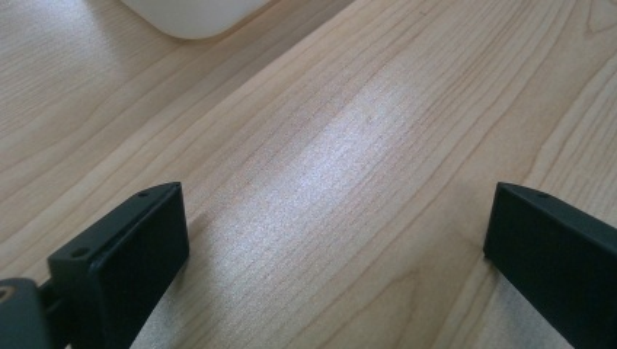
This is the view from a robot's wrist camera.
Taking depth into account, what's the distance between pixel x=390, y=89 and the bin at pixel x=189, y=16?
[A] 44mm
[B] 23mm
[C] 12mm
[D] 84mm
[D] 84mm
Along the viewing direction, how far away is the bin at pixel x=189, y=16?
[A] 651mm
[B] 371mm
[C] 211mm
[D] 120mm
[D] 120mm
Please tell me the depth of pixel x=154, y=327 as seen from the camera.
[A] 21mm
[B] 90mm
[C] 43mm
[D] 188mm
[B] 90mm
Camera-to-pixel x=390, y=89 range?
[A] 66mm
[B] 129mm
[C] 484mm
[D] 250mm
[B] 129mm
